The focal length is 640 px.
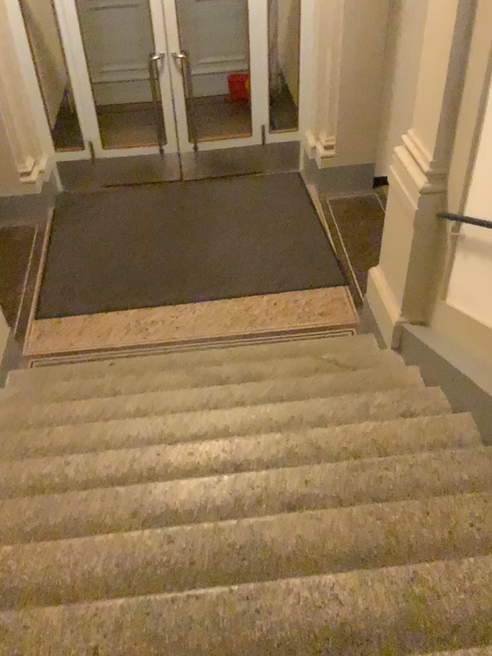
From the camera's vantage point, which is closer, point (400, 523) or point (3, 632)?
point (3, 632)

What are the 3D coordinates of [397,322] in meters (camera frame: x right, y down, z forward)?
(0.97, -0.03, 4.16)

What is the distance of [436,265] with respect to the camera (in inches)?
142

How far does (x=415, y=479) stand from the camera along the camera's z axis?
2.61 metres

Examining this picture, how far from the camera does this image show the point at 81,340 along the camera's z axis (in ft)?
15.4

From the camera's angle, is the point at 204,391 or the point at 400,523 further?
the point at 204,391

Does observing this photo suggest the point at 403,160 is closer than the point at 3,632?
No

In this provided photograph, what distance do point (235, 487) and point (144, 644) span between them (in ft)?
2.90

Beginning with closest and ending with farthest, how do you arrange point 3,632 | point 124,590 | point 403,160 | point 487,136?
point 3,632 < point 124,590 < point 487,136 < point 403,160

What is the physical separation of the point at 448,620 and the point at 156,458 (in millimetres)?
1512

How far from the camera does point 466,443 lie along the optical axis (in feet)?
9.39

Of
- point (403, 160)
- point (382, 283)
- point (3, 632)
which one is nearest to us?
point (3, 632)

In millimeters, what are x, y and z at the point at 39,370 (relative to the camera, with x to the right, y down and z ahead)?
(-1369, 285, 4246)

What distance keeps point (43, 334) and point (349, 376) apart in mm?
2378

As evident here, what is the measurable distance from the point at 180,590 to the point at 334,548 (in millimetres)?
542

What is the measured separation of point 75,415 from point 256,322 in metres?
1.76

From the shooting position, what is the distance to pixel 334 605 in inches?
75.9

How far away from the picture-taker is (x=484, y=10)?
279 centimetres

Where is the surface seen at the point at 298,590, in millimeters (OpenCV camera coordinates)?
(160, 805, 1983)

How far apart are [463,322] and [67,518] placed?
85.5 inches

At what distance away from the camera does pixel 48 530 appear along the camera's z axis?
8.11 ft

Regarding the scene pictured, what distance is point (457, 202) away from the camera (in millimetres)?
3283

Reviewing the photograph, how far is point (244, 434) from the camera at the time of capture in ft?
10.4
